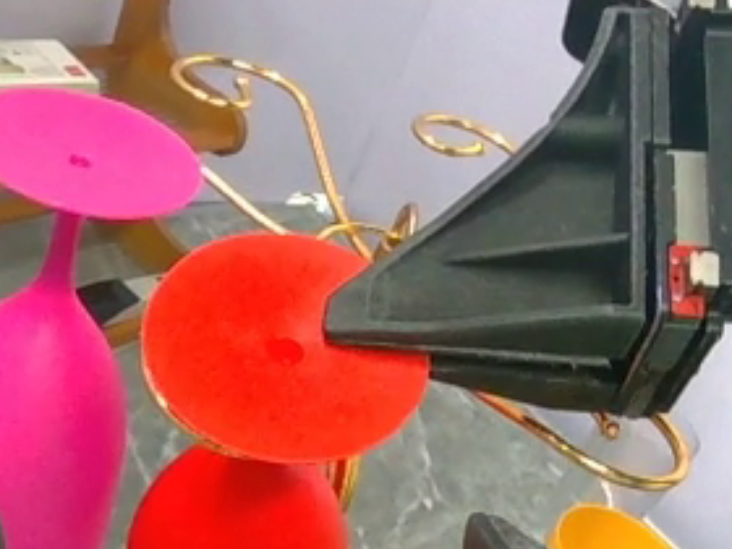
Q1. Find out if the point at (x=160, y=1) is farther than 200 cm from the camera
Return a boolean.
A1. false

Q2. How do the point at (x=573, y=186) and the point at (x=87, y=466) compare, which is closer to the camera?
A2. the point at (x=573, y=186)

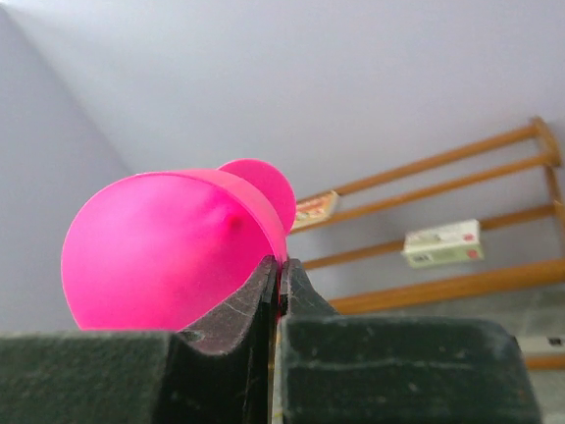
Q3. Find out if the point at (x=446, y=156) is farther than 75 cm from the camera
Return a boolean.
A3. false

Q4. How do the point at (x=223, y=3) and the point at (x=94, y=382) compare, which is closer to the camera?
A4. the point at (x=94, y=382)

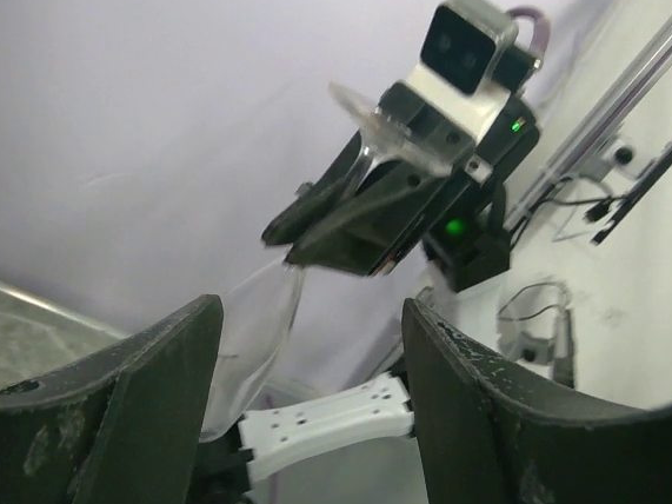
Q5. Find out if the point at (x=115, y=444) is farther than 3 cm from the camera
Return a boolean.
A5. true

Q6. How do the point at (x=412, y=269) and the point at (x=468, y=466) compare, which is closer to the camera?
A6. the point at (x=468, y=466)

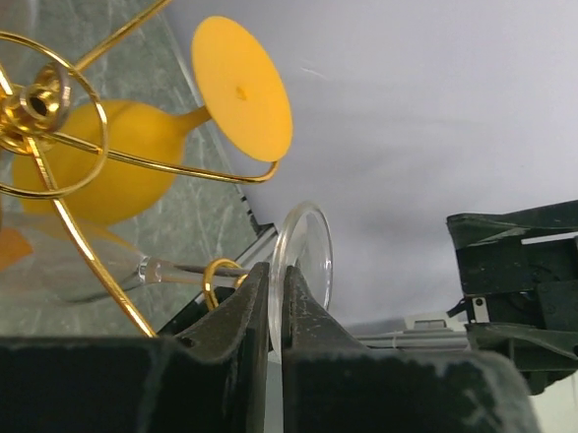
Q7. Find out if the point at (x=238, y=32) is farther than 40 cm from the camera
Return a boolean.
A7. false

Q8. How do the point at (x=534, y=276) and the point at (x=511, y=170) compare, which is closer to the camera?
A8. the point at (x=534, y=276)

